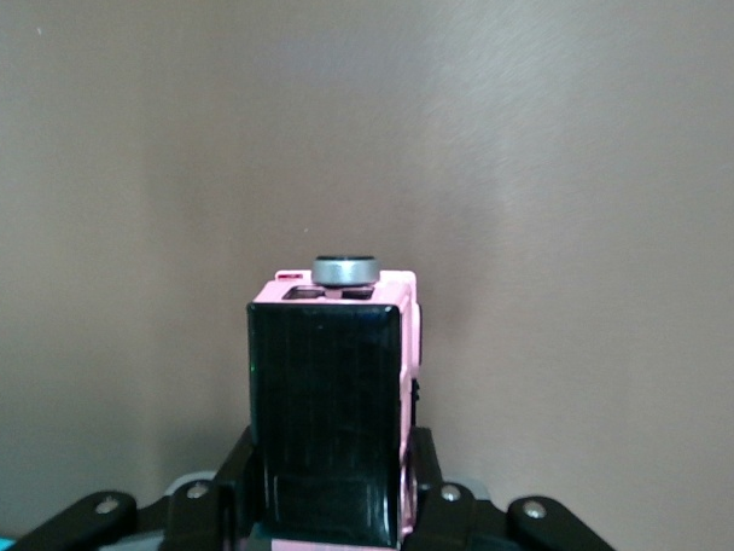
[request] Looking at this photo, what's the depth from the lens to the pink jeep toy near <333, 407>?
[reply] 4.8 in
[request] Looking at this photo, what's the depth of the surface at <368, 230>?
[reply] 7.2 in
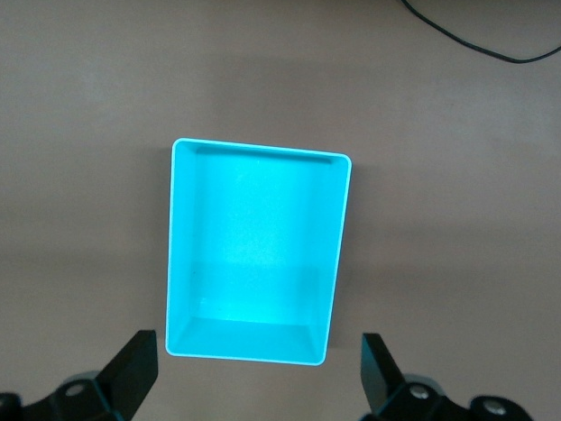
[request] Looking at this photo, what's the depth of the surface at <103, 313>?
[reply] 24.0 in
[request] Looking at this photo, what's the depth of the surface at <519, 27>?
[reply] 21.0 in
